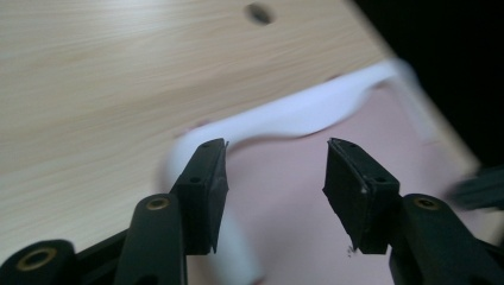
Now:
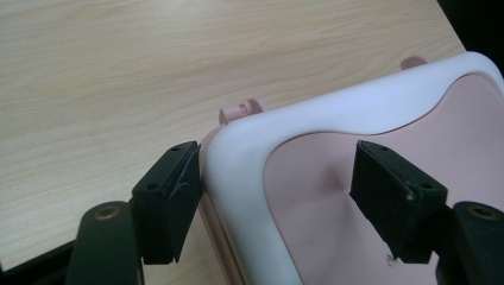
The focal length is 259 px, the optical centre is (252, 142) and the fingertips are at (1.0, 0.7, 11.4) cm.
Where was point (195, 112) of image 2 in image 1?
[159, 140]
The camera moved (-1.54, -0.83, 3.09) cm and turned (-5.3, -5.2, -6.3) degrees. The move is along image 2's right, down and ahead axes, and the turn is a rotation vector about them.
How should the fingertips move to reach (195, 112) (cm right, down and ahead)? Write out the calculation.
Match in image 1: (159, 140)
Lens distortion: small
Without the rotation = (159, 140) rotated by (5.3, 5.2, 6.3) degrees = (186, 108)
Parallax in x = 186 - 195 = -9 px, too small to triangulate
Depth by eye ~ 26.2 cm
Right of the camera = (x - centre x) * depth / focal length = (195 - 252) * 26.2 / 259 = -5.8 cm
Down from the camera = (y - centre y) * depth / focal length = (112 - 142) * 26.2 / 259 = -3.0 cm
From the fingertips = (right, down, depth) - fingertips = (-5.8, -3.0, 26.2) - (1.0, 0.7, 11.4) = (-6.8, -3.7, 14.8) cm
Between the fingers? no
